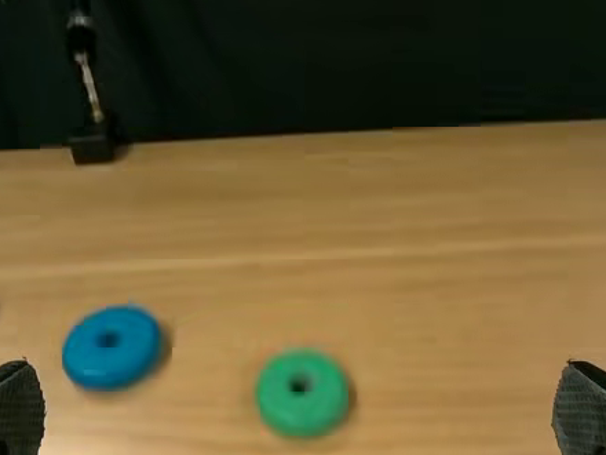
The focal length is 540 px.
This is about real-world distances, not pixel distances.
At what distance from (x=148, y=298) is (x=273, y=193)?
0.581 ft

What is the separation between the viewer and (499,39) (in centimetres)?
68.9

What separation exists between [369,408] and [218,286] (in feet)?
0.535

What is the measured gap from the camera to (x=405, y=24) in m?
0.684

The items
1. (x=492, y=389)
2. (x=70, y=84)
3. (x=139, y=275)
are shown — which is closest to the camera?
(x=492, y=389)

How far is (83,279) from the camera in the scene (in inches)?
18.06

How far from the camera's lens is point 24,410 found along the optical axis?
92 millimetres

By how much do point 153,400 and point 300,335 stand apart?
11.1cm

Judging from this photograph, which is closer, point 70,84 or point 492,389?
point 492,389

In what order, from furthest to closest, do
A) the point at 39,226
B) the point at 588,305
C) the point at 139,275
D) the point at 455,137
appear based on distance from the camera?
the point at 455,137
the point at 39,226
the point at 139,275
the point at 588,305

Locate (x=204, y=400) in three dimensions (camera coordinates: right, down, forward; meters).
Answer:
(-0.065, 0.113, 0.357)

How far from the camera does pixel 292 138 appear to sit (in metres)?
0.647

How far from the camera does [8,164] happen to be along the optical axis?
2.068ft

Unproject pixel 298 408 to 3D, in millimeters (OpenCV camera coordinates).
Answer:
(-3, 108, 326)

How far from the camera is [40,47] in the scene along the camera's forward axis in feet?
2.262

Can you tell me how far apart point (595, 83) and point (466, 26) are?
7.88 inches

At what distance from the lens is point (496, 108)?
743 millimetres

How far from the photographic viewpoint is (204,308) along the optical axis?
0.425m

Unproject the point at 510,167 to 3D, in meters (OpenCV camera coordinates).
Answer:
(0.223, -0.065, 0.574)

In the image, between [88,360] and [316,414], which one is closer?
[316,414]

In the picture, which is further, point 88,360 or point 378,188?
point 378,188

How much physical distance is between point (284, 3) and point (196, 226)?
0.342m

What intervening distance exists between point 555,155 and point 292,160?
0.292 meters
